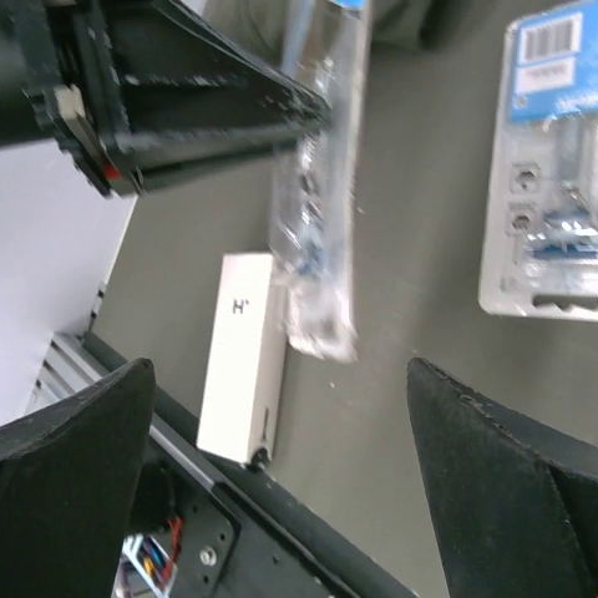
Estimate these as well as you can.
Scanning the photo from its left edge to its right, does the centre come after or before the white label located at [548, 75]? before
Placing a thin print of this photo face up on a lightbox and looking down, which side would the white label located at [548, 75] appear on: left or right? right
